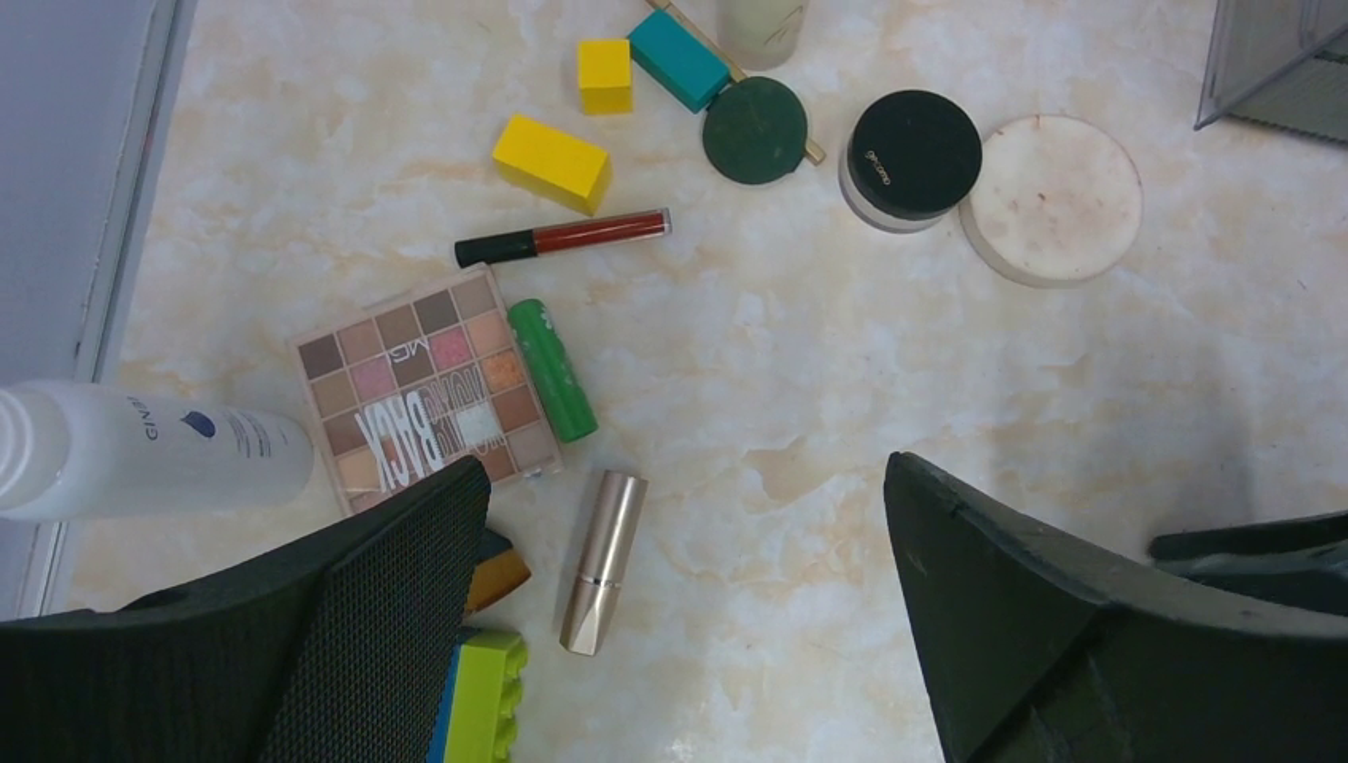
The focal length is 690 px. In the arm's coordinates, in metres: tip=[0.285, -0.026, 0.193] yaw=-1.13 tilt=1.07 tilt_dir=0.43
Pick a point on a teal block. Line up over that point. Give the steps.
Teal block: pixel (676, 59)
Where the gripper would land: (675, 497)
Offset right in the picture ≈ -0.002 m
Offset up in the picture ≈ 0.213 m
Picture right, in the arm's axes = (cos(yaw), sin(yaw)) = (cos(-1.13), sin(-1.13)) = (0.427, -0.904)
Picture up, in the arm's axes = (-sin(yaw), cos(yaw)) = (0.904, 0.427)
Move = offset right × picture right + offset up × picture up = -0.002 × (0.427, -0.904) + 0.213 × (0.904, 0.427) = (0.192, 0.093) m
Target = tip + move = (0.285, -0.026) + (0.192, 0.093) = (0.477, 0.067) m
Distance to move = √(0.192² + 0.093²) = 0.213 m
Lined up already (within 0.02 m)? 0.213 ≥ 0.02, so no
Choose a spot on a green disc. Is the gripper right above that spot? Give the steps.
Green disc: pixel (755, 126)
Where the gripper would land: (675, 497)
Offset right in the picture ≈ 0.037 m
Offset up in the picture ≈ 0.180 m
Picture right, in the arm's axes = (cos(yaw), sin(yaw)) = (cos(-1.13), sin(-1.13)) = (0.427, -0.904)
Picture up, in the arm's axes = (-sin(yaw), cos(yaw)) = (0.904, 0.427)
Move = offset right × picture right + offset up × picture up = 0.037 × (0.427, -0.904) + 0.180 × (0.904, 0.427) = (0.179, 0.043) m
Target = tip + move = (0.285, -0.026) + (0.179, 0.043) = (0.464, 0.017) m
Distance to move = √(0.179² + 0.043²) = 0.184 m
Lined up (within 0.02 m)? 0.184 ≥ 0.02, so no
